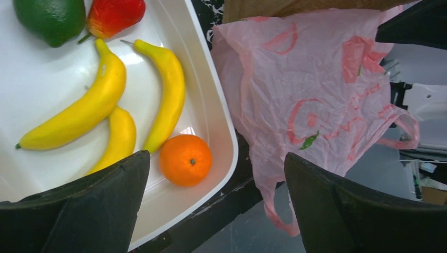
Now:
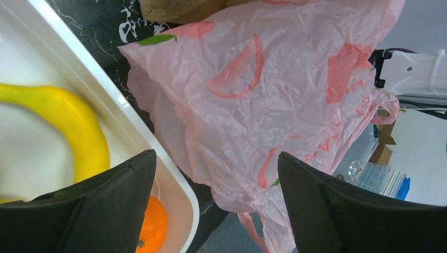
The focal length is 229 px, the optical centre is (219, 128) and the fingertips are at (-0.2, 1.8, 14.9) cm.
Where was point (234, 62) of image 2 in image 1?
[278, 36]
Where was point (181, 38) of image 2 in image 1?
[249, 20]
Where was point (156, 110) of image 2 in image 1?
[224, 70]
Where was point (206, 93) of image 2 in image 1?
[260, 47]
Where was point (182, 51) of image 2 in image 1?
[249, 25]
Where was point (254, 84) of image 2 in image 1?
[290, 49]
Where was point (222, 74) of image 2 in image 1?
[271, 41]
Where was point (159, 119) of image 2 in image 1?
[225, 75]
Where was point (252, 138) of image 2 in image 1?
[286, 84]
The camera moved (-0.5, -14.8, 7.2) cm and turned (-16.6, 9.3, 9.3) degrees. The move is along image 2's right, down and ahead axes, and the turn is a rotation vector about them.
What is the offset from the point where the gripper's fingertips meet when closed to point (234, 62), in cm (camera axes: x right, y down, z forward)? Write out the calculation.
In image 1: (278, 36)
Lens distortion: small
Corrected for the turn = (278, 36) rotated by (16.6, -9.3, -9.3) degrees = (223, -57)
Parallax in y = -57 − 62 = -119 px
Pixels from centre = -57 − 128 = -185 px
Depth = (focal length × move down − pixels from centre × move ahead) ÷ parallax = (229 × (-14.8) − (-185) × 7.2) ÷ (-119) = (-3389.2 − (-1332)) ÷ (-119) = -2057.2 ÷ (-119) = 17.3 cm
Right of the camera = (x − centre x) × depth ÷ focal length = (234 − 219) × 17.3 ÷ 229 = 1.1 cm
Down from the camera = (y − centre y) × depth ÷ focal length = (62 − 128) × 17.3 ÷ 229 = -5.0 cm
Offset = (right, down, depth) − fingertips = (1.1, -5.0, 17.3) − (-0.2, 1.8, 14.9) = (1.3, -6.8, 2.4) cm
Is that point where the fingertips would close? no
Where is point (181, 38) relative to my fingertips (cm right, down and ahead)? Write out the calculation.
In image 1: (249, 20)
Lens distortion: small
Corrected for the turn = (249, 20) rotated by (16.6, -9.3, -9.3) degrees = (186, -78)
Parallax in y = -78 − 38 = -116 px
Pixels from centre = -78 − 128 = -206 px
Depth = (focal length × move down − pixels from centre × move ahead) ÷ parallax = (229 × (-14.8) − (-206) × 7.2) ÷ (-116) = (-3389.2 − (-1483.2)) ÷ (-116) = -1906 ÷ (-116) = 16.4 cm
Right of the camera = (x − centre x) × depth ÷ focal length = (181 − 219) × 16.4 ÷ 229 = -2.7 cm
Down from the camera = (y − centre y) × depth ÷ focal length = (38 − 128) × 16.4 ÷ 229 = -6.4 cm
Offset = (right, down, depth) − fingertips = (-2.7, -6.4, 16.4) − (-0.2, 1.8, 14.9) = (-2.5, -8.2, 1.5) cm
Is that point where the fingertips would close? no
